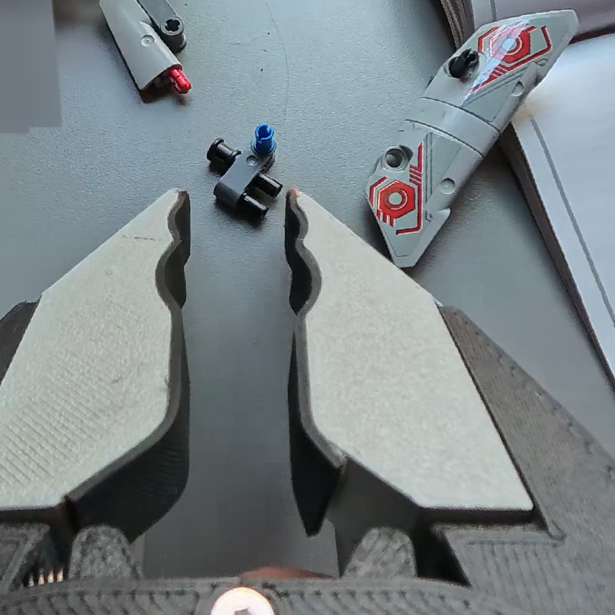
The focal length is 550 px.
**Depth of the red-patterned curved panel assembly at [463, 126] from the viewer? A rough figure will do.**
Somewhere near 15 cm.

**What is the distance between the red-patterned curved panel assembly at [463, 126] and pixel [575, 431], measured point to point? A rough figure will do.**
About 10 cm apart.

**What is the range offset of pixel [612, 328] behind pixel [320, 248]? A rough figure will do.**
By about 5 cm.

